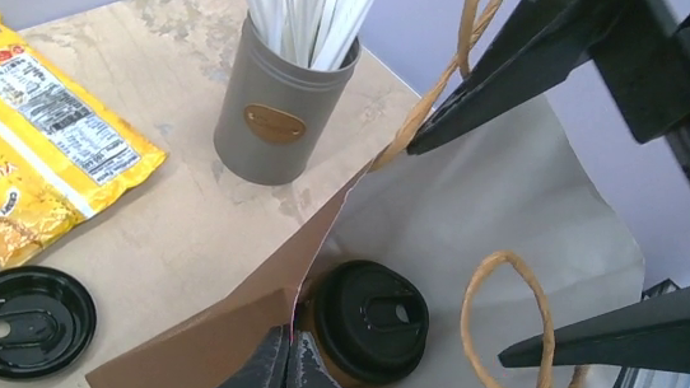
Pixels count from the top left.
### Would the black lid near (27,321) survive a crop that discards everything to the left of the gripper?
no

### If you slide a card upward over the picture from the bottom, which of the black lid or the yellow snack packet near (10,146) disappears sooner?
the black lid

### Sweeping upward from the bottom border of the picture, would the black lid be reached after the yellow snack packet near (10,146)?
no

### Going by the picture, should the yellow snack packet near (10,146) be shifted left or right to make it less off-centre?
right

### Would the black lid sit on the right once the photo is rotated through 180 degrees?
yes

